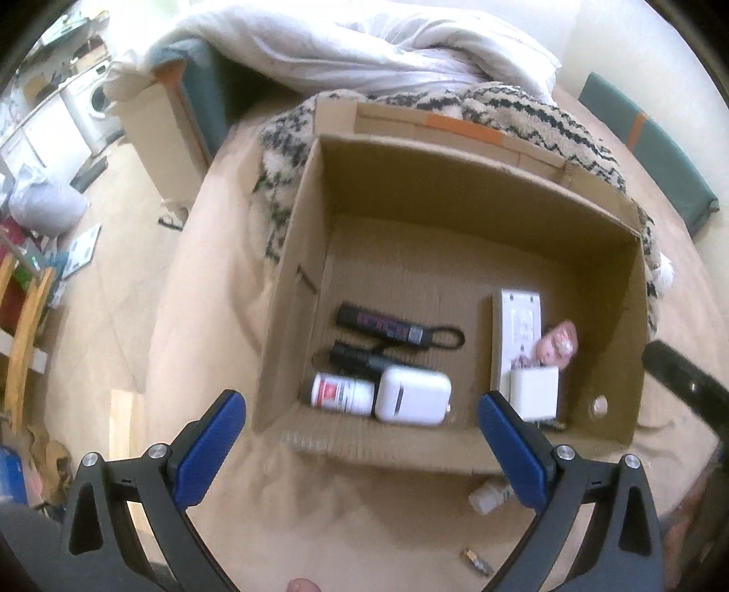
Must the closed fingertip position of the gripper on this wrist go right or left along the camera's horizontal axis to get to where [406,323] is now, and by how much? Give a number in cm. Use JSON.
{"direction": "right", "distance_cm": 3.7}

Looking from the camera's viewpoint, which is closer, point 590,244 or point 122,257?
point 590,244

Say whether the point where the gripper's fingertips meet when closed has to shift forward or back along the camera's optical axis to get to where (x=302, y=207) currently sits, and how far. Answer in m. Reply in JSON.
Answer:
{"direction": "forward", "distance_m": 0.021}

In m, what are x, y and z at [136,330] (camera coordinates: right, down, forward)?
(-0.758, 0.070, 0.719)

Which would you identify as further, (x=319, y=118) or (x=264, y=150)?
(x=264, y=150)

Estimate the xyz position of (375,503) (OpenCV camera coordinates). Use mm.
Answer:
(11, 156, 187)

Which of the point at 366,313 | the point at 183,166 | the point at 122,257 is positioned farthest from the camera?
the point at 122,257

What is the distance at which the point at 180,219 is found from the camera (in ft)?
2.846

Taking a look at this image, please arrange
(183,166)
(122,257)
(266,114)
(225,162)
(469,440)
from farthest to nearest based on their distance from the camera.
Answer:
(122,257)
(183,166)
(266,114)
(225,162)
(469,440)

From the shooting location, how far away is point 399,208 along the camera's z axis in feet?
0.754

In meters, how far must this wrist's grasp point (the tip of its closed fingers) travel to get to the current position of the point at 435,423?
0.103

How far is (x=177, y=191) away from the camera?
72.3 cm

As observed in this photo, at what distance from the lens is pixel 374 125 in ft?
0.942

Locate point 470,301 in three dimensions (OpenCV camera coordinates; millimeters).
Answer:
(100, -8, 242)

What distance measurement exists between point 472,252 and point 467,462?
0.189 meters

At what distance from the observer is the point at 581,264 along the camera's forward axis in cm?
23.8

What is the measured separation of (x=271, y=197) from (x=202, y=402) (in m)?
0.206

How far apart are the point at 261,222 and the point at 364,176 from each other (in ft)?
0.433

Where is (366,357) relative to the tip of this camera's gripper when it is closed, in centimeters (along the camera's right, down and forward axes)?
(0.4, 0.2, 8.6)

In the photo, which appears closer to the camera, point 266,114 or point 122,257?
point 266,114

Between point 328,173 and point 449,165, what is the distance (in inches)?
3.43

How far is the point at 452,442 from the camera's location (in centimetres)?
17.3

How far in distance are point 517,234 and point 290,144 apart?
250 millimetres

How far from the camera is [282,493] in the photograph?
0.186 metres

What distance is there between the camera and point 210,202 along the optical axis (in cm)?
32.1

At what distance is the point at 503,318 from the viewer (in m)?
0.218

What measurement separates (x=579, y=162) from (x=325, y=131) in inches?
15.76
